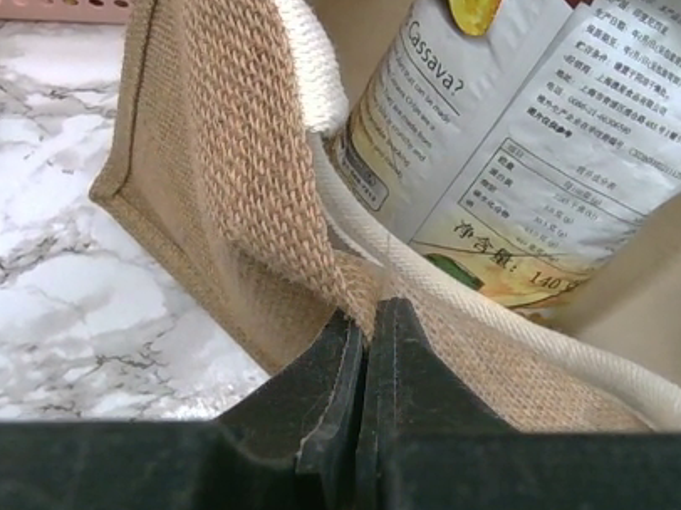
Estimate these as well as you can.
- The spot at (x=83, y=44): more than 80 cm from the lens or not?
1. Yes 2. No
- 2
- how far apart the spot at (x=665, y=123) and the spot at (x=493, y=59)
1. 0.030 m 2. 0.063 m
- 2
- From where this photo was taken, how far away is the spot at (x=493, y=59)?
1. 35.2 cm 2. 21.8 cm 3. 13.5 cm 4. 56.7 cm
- 2
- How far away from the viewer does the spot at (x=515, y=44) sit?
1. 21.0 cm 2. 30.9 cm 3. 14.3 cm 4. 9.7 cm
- 1
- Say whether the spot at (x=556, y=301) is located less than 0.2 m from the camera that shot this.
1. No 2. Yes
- 1
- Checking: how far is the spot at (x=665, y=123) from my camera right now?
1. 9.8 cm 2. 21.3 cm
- 2
